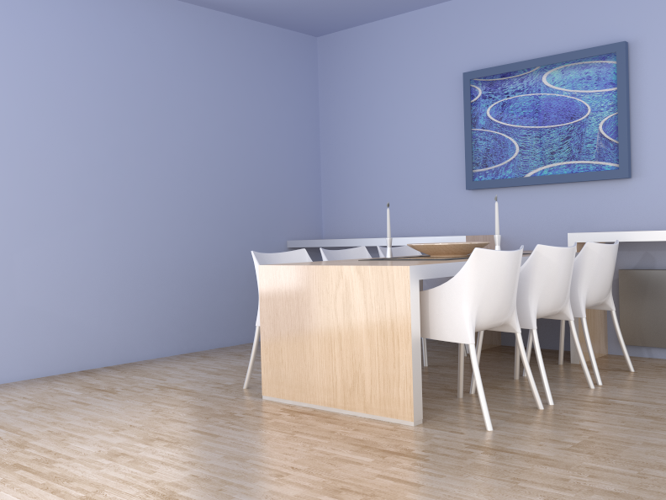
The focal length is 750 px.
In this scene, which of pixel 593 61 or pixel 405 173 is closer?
pixel 593 61

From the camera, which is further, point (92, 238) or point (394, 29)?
point (394, 29)

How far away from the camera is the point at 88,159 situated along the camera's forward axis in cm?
514

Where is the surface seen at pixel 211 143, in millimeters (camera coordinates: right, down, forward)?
(-964, -844, 5925)

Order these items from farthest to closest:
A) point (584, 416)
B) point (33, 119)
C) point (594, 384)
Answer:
point (33, 119) → point (594, 384) → point (584, 416)

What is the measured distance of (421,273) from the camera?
3.39 meters

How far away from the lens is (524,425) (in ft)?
10.8

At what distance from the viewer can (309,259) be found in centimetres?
457

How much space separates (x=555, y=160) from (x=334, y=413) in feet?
8.75

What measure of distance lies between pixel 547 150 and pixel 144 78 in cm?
296

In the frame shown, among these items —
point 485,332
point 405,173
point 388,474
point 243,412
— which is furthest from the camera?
point 405,173

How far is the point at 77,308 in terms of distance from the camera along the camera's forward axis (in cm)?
507

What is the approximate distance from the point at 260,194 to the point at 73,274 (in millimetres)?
1809

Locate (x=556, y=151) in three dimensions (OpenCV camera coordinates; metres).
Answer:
(1.58, -0.70, 5.24)

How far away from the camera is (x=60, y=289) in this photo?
4.98 metres

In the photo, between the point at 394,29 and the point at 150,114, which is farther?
the point at 394,29

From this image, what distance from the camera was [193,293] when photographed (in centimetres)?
579

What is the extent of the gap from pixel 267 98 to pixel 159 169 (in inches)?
51.1

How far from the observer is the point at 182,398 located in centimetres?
408

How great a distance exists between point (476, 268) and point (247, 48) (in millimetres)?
3662

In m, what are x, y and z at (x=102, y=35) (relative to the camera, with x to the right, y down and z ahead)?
(-1.61, -1.50, 5.22)

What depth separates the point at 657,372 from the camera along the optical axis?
4.41 m

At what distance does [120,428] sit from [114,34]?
3034 mm
